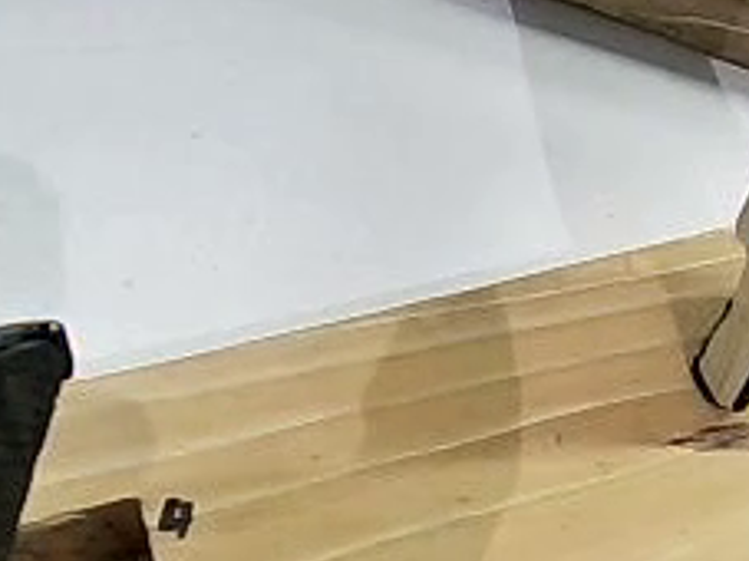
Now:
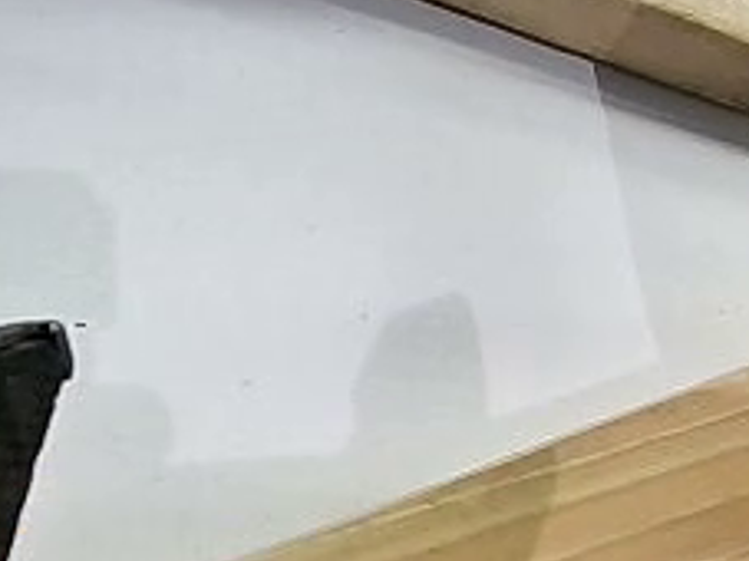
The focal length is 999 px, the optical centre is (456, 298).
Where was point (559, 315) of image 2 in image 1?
[448, 220]
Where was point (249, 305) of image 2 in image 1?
[132, 210]
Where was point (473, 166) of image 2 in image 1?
[362, 76]
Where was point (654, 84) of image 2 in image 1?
out of view
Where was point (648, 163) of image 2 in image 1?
[538, 74]
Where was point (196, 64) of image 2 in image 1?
out of view
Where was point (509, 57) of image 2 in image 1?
out of view
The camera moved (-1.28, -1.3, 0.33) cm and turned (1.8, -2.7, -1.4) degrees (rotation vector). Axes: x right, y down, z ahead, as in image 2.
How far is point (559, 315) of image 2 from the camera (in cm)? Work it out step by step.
Same point in image 1: (448, 220)
Lens distortion: small
Corrected for the turn = (448, 220) rotated by (-1.8, 2.7, 1.4) degrees = (497, 252)
Parallax in y = 252 - 315 = -63 px
Pixels from centre = 252 - 298 = -46 px
Depth = (focal length * move down - pixels from centre * move ahead) / parallax = (999 * (-1.3) - (-46) * 0.33) / (-63) = (-1298.7 - (-15.18)) / (-63) = -1283.52 / (-63) = 20.4 cm
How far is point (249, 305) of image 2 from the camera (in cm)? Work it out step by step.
Same point in image 1: (132, 210)
Lens distortion: small
Corrected for the turn = (132, 210) rotated by (-1.8, 2.7, 1.4) degrees = (186, 235)
Parallax in y = 235 - 305 = -70 px
Pixels from centre = 235 - 298 = -63 px
Depth = (focal length * move down - pixels from centre * move ahead) / parallax = (999 * (-1.3) - (-63) * 0.33) / (-70) = (-1298.7 - (-20.79)) / (-70) = -1277.91 / (-70) = 18.3 cm
